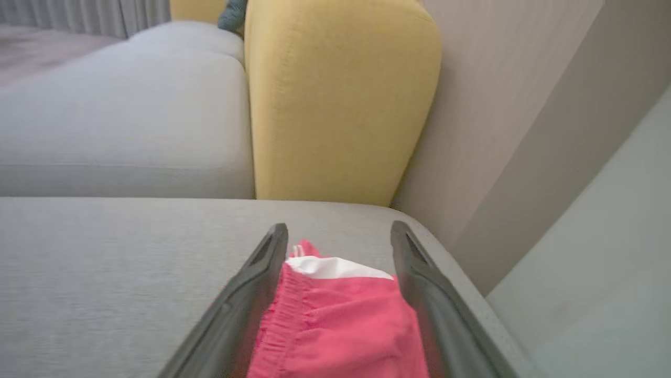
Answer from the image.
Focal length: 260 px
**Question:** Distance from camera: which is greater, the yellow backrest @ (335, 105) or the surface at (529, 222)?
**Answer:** the surface at (529, 222)

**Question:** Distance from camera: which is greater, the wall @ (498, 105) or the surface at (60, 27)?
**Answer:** the surface at (60, 27)

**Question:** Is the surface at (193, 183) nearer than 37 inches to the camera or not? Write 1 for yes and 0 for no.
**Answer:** 1

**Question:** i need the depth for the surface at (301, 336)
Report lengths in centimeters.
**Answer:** ~16.4 centimeters

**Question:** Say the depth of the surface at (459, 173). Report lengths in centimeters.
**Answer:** ~45.1 centimeters

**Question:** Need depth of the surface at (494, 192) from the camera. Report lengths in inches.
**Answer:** ~15.9 inches

